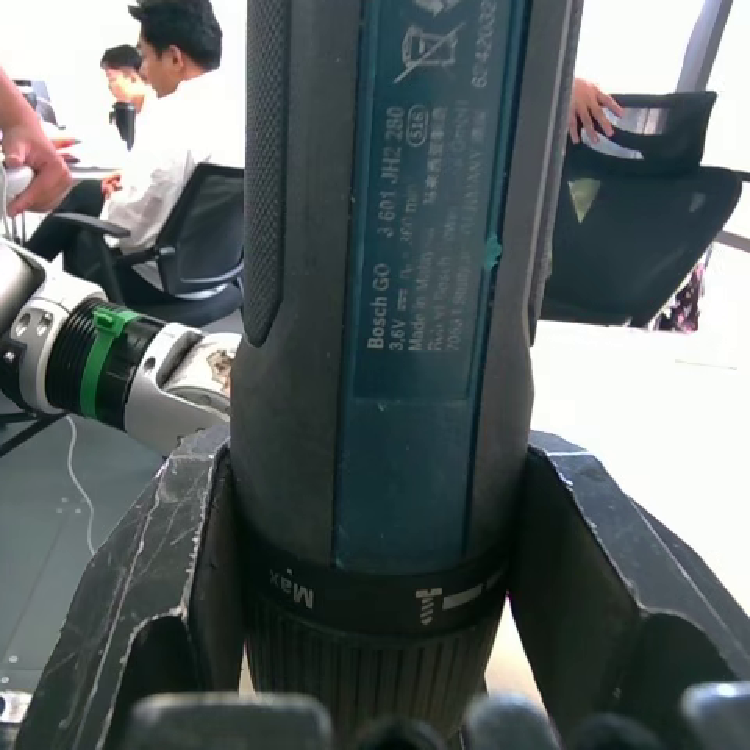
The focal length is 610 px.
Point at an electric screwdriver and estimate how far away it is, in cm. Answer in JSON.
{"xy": [407, 117], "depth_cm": 5.8}
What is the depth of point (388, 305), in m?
0.06
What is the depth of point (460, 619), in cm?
7.5
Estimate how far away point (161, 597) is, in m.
0.06
